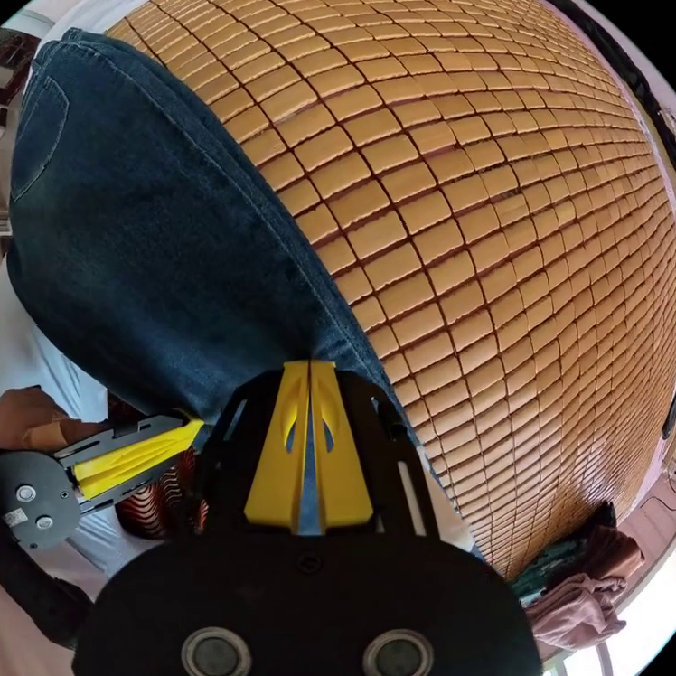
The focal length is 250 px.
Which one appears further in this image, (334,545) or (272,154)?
(272,154)

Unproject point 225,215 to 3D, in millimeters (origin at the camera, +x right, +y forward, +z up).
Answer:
(-72, 147, 83)

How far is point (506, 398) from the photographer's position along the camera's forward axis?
223 millimetres

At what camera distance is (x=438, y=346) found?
0.665ft

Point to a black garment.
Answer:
[598,38]

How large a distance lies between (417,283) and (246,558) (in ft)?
0.629

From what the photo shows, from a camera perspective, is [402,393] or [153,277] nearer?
[153,277]

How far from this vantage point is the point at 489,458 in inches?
9.38

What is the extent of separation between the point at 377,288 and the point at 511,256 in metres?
0.129

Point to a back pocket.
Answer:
[42,137]

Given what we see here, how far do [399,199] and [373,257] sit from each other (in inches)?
1.93

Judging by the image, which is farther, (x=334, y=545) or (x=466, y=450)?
(x=466, y=450)

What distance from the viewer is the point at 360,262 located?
18.2cm

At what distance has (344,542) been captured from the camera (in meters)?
0.044

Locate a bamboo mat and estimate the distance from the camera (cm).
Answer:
(462, 191), 17.3 cm

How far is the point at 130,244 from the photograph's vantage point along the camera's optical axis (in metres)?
0.139

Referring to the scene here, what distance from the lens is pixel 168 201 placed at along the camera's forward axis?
0.448ft

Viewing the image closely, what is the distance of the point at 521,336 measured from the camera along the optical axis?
0.681ft

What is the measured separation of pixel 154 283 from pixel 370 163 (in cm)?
18.1

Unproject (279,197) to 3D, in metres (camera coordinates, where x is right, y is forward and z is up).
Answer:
(-0.040, 0.165, 0.103)
